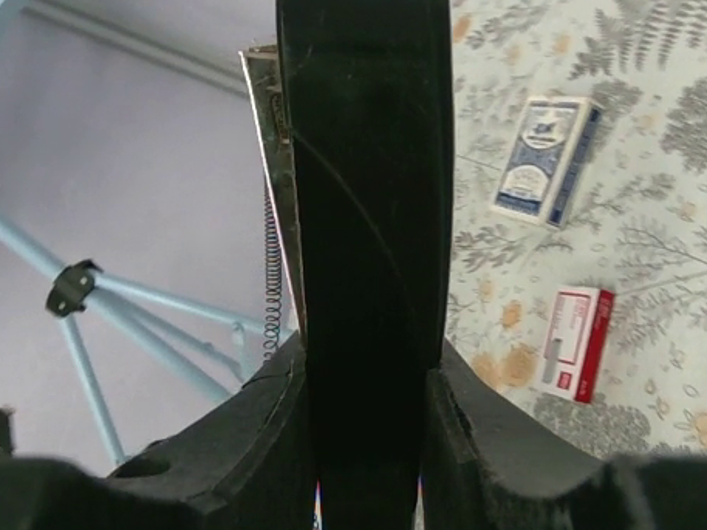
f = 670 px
- Could you tell me how long the small red-and-white box is in the real world, in cm?
= 6.6
- Can you tell whether the small red-and-white box is broader than 2cm? Return a boolean.
= true
